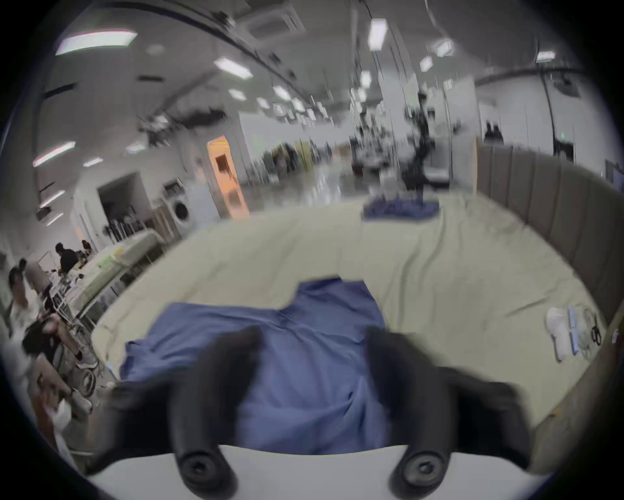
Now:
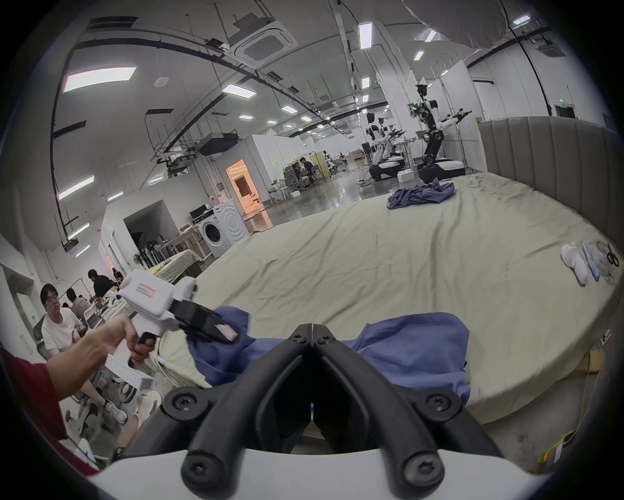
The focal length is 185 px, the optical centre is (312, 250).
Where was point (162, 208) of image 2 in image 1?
[137, 179]
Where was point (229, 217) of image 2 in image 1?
[201, 198]
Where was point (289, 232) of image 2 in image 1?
[251, 229]
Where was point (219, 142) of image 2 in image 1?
[205, 117]
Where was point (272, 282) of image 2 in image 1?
[218, 293]
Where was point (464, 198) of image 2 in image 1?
[448, 222]
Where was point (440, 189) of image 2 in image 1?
[423, 204]
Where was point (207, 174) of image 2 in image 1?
[187, 148]
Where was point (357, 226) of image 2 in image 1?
[323, 235]
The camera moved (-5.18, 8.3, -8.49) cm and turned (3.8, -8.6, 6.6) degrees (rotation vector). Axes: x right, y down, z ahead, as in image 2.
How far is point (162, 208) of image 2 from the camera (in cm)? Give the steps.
Match in image 1: (137, 179)
Lens distortion: too large to triangulate
Estimated depth ≈ 555.8 cm
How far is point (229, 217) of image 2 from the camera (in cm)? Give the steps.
Match in image 1: (201, 198)
Lens distortion: too large to triangulate
Estimated depth ≈ 295.8 cm
